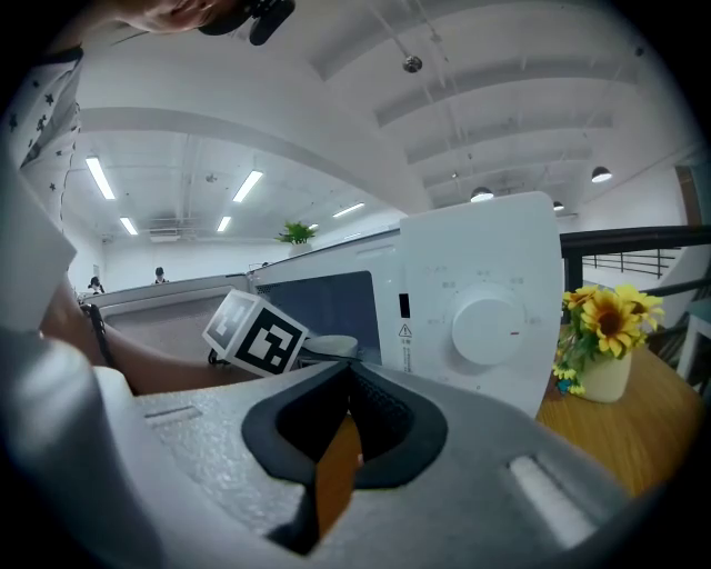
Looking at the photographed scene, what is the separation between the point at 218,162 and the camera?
2.306 metres

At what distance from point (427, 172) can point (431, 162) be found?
1.253 ft

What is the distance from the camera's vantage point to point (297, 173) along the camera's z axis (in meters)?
3.360

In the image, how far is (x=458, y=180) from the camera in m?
3.835

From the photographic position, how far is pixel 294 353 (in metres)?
0.165

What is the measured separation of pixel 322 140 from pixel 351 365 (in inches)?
81.24

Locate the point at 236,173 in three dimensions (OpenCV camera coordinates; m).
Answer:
(-2.562, -2.351, 2.788)

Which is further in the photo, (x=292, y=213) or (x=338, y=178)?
(x=292, y=213)

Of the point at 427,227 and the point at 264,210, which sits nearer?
the point at 427,227

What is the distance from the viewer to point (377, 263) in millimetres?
157

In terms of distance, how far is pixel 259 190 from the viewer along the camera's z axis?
3.570m

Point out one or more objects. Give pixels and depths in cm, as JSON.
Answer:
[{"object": "control panel", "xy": [478, 300], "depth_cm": 7.7}]

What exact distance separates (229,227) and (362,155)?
4926mm

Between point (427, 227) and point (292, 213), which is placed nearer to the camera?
point (427, 227)

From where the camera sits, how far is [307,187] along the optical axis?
3940 millimetres

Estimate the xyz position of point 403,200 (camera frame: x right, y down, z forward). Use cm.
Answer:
(94.0, -159.4, 298.7)

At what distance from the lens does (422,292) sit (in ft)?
0.352

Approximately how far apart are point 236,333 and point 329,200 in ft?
17.338
